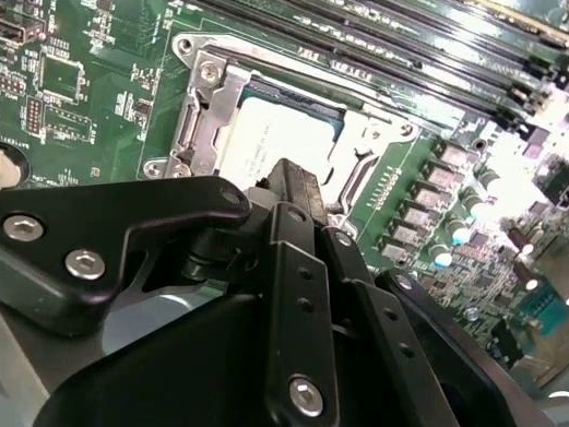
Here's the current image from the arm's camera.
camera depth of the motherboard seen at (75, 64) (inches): 7
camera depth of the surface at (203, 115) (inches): 7
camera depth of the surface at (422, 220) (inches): 8
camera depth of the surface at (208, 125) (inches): 7
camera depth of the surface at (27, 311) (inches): 3
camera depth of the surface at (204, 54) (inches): 6
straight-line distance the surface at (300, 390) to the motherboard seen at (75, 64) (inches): 6
